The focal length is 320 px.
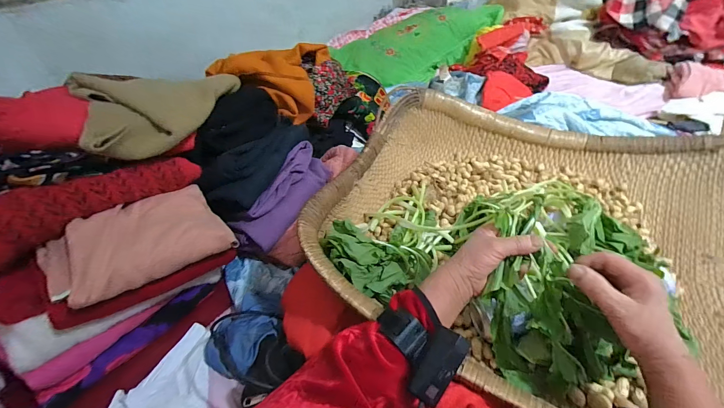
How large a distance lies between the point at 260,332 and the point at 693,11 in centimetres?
158.9

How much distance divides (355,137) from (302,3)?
79.5 cm

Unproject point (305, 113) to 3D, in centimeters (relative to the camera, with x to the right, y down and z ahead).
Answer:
(-14.1, -22.4, 80.2)

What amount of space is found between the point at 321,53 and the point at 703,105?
1.07 metres

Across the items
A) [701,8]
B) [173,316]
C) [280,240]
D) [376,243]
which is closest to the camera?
[376,243]

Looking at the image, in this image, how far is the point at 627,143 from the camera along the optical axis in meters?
0.66

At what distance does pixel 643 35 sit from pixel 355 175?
48.82 inches

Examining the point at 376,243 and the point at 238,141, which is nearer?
the point at 376,243

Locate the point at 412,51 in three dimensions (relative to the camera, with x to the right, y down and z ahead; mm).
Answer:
(208, -627, 1331)

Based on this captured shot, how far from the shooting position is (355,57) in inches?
51.52

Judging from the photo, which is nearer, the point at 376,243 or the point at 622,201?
the point at 376,243

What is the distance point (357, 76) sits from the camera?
3.542ft

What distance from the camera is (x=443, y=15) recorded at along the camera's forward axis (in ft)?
4.56

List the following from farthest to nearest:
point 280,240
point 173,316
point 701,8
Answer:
1. point 701,8
2. point 280,240
3. point 173,316

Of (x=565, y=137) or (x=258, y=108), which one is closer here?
(x=565, y=137)

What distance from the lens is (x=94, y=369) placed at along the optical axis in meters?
0.51

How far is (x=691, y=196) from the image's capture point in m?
0.58

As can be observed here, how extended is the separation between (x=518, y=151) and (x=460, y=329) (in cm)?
47.1

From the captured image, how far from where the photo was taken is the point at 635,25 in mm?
1124

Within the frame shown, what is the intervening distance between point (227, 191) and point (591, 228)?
0.61 metres

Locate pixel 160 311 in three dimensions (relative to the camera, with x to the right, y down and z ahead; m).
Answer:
(-0.345, 0.184, 0.554)

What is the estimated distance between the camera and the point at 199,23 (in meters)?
1.15

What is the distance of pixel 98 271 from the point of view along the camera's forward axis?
446 millimetres
